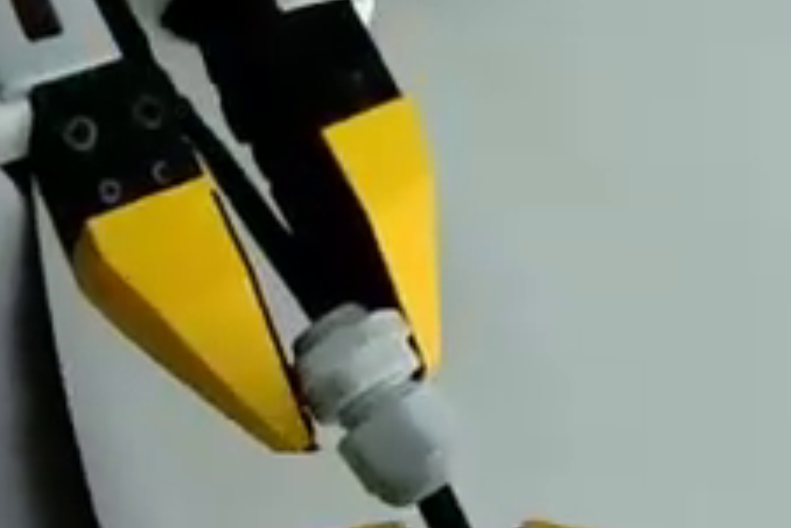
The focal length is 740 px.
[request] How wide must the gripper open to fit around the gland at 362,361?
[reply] Just about 1.8 cm.
